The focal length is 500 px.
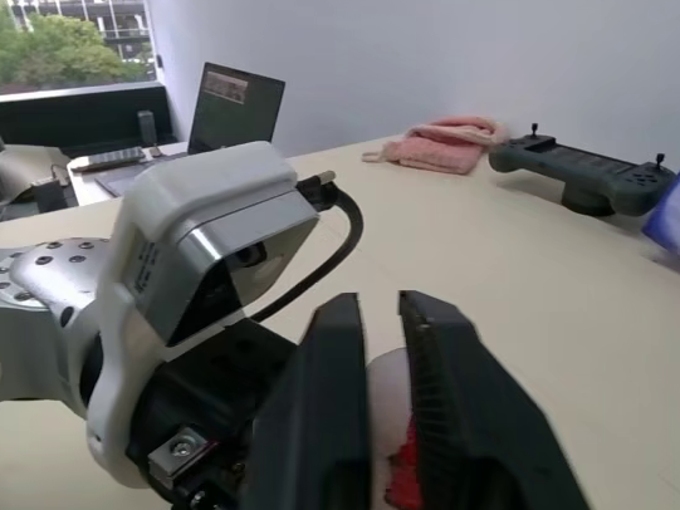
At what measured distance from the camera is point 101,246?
0.198 m

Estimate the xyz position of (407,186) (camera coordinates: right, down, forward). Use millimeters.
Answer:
(92, -92, 675)

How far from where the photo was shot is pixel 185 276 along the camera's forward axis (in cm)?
10.6

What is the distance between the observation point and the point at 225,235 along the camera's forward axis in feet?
0.349

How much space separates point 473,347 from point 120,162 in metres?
1.126

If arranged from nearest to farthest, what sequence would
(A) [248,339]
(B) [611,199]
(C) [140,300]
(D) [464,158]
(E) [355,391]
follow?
1. (E) [355,391]
2. (C) [140,300]
3. (A) [248,339]
4. (B) [611,199]
5. (D) [464,158]

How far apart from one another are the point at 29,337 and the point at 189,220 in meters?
0.108

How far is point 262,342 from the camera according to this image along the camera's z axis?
0.155m

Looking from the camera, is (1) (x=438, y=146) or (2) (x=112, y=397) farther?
(1) (x=438, y=146)

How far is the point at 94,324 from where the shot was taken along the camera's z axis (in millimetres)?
162

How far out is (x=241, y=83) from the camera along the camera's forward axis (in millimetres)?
997

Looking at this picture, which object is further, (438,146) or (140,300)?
(438,146)

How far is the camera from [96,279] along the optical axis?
175mm

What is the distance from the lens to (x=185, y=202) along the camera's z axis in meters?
0.103

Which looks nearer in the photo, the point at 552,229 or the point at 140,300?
the point at 140,300

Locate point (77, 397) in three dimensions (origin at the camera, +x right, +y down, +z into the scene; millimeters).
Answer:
(-90, 49, 166)

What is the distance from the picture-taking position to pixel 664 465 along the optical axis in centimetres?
29.2

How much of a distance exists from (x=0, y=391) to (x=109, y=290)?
0.332 feet

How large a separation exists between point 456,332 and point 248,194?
2.39 inches

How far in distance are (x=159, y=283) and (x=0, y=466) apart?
0.897 feet

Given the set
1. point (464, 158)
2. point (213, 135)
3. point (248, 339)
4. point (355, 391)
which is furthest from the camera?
point (213, 135)

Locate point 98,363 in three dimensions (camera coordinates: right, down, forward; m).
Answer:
(-0.081, 0.036, 0.162)

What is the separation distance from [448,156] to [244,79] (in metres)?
0.494
